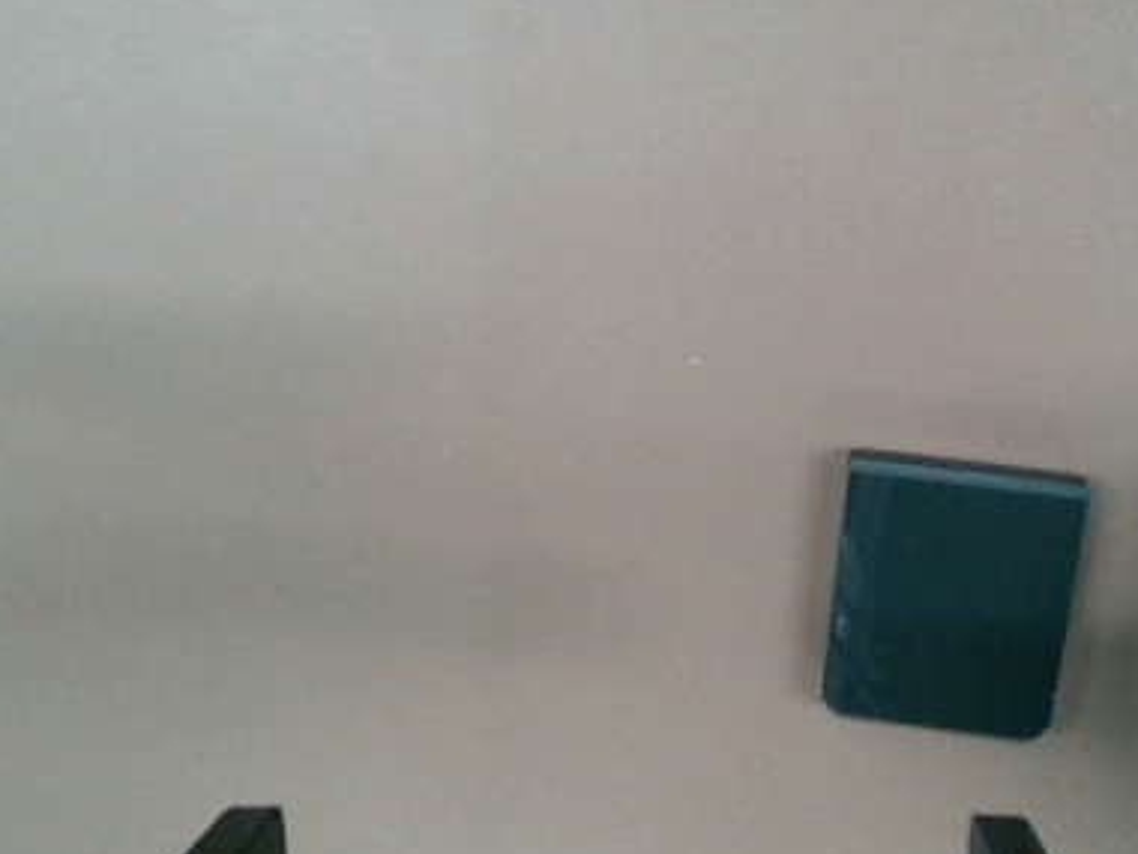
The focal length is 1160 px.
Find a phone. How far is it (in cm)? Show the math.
Location: (953, 591)
Opposite edges: (937, 730), (971, 466)
Apparent size = √((971 − 937)² + (730 − 466)²) = 266 px
True size ≈ 8.6 cm
Distance = focal length × true size ÷ apparent size = 1160 × 8.6 ÷ 266 = 37.5 cm
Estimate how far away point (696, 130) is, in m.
0.344
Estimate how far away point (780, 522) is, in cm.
36.7
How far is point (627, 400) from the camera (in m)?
0.364
